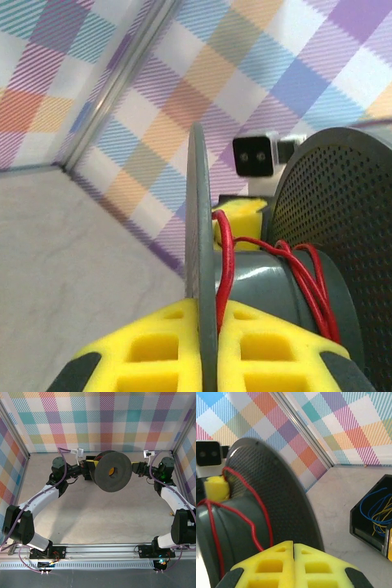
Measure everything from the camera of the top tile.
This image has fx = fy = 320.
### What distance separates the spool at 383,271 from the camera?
4 in.

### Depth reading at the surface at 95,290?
21 in.

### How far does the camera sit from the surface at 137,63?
29 in.

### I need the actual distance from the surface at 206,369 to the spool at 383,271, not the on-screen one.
3 in.

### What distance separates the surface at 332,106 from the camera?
25 in.

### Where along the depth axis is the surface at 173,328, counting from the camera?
3 in.

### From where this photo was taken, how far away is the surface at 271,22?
26 in.

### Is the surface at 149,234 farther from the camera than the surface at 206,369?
Yes.

